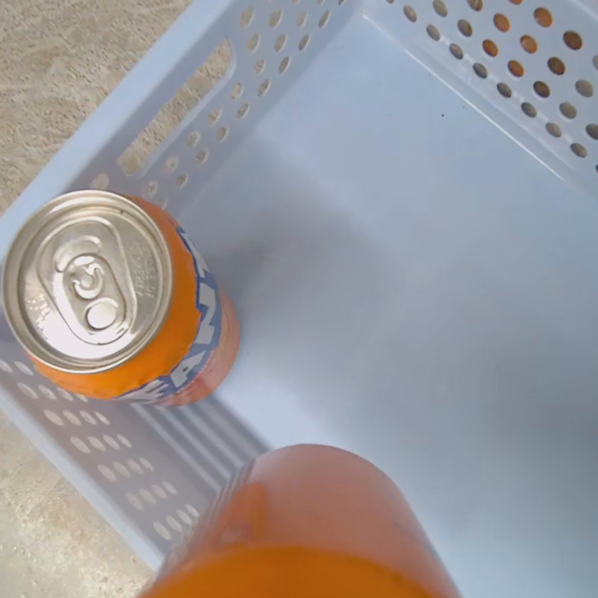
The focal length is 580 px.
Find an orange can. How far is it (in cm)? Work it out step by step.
Location: (121, 315)
Endpoints: (32, 361), (197, 253)
Apparent size = sqrt((197 - 32)^2 + (361 - 253)^2) = 197 px
Actual size ≈ 6.0 cm
Depth = focal length * actual size / apparent size = 580 * 6.0 / 197 = 17.7 cm
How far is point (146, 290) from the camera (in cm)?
18.0
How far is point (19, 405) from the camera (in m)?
0.213
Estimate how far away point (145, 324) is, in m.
0.179
